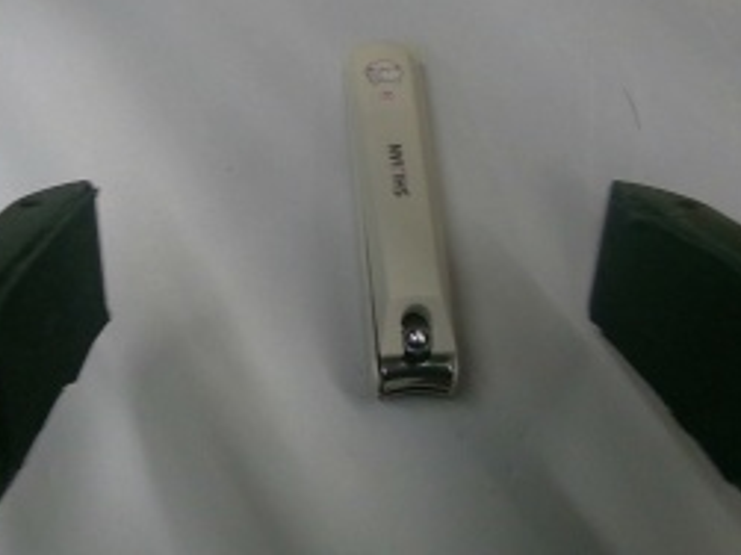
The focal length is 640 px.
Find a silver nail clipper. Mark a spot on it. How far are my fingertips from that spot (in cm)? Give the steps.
Where the fingertips would meet: pixel (347, 237), depth ≈ 11.2 cm
Silver nail clipper: pixel (400, 237), depth ≈ 11.2 cm
Ahead = object depth − fingertip depth = 11.2 − 11.2 = 0.0 cm
Right of the fingertips ≈ 0.9 cm
Down from the fingertips ≈ 0.0 cm
Total distance = √(ahead² + right² + down²) = √(0.0² + 0.9² + 0.0²) = 0.9 cm
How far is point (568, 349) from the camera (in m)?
0.11
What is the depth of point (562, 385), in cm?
10.3
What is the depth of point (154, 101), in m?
0.14
